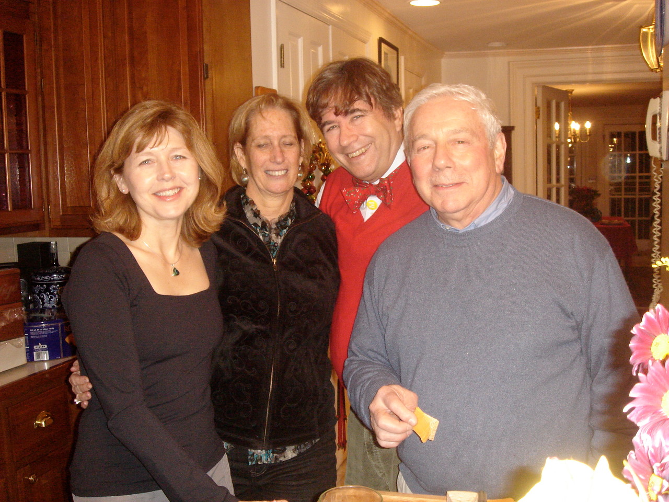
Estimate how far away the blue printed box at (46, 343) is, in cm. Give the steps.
Edges: (25, 351), (74, 347)
Real size: about 20.2 cm
Size in pixels = sqrt((74 - 25)^2 + (351 - 347)^2) = 49 px
Focal length: about 570 px
Depth = focal length * real size / size in pixels = 570 * 20.2 / 49 = 235.0 cm
